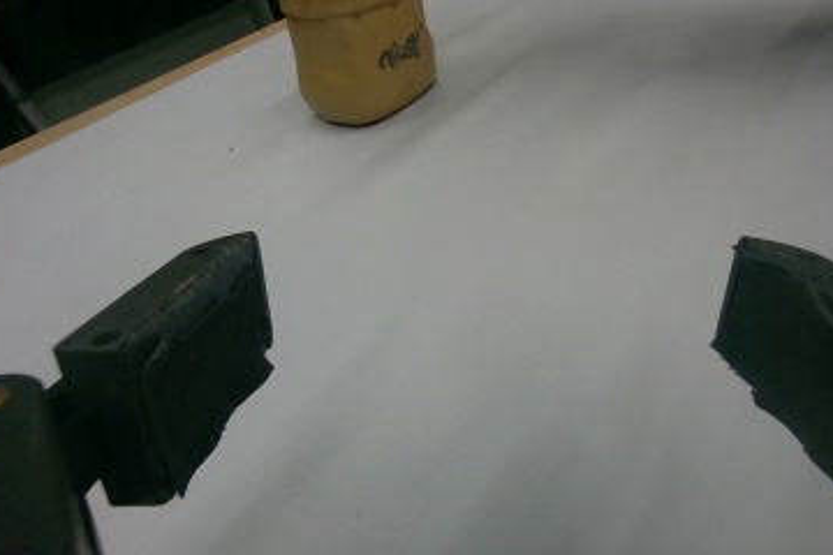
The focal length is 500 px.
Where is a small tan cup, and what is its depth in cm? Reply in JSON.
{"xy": [362, 40], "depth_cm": 26.1}
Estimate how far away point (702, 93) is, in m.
0.270
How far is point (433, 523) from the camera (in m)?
0.130
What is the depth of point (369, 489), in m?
0.140
